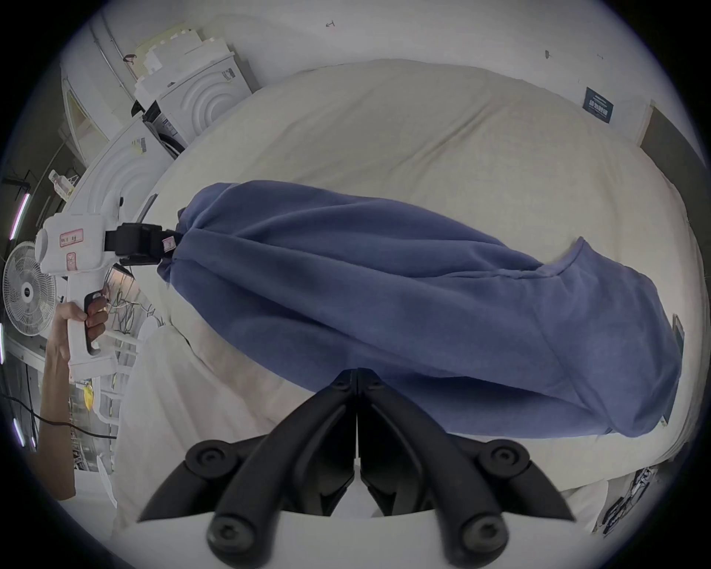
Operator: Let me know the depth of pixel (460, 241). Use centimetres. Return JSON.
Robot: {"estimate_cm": 15.3}
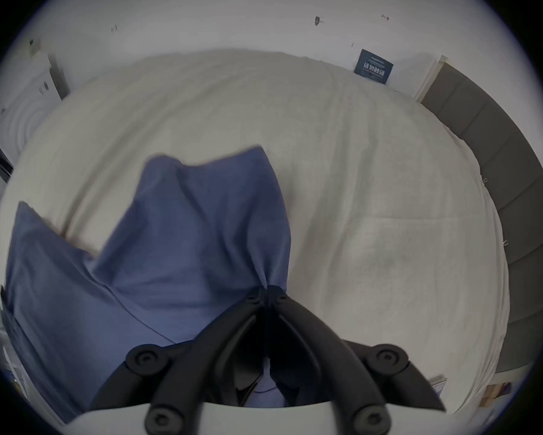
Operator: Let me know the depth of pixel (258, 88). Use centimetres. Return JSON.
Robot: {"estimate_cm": 24.2}
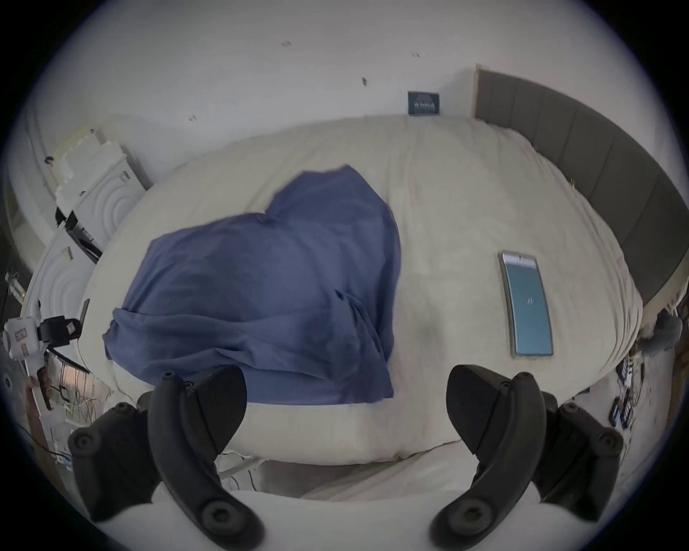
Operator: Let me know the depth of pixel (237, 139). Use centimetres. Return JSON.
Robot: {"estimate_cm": 89.1}
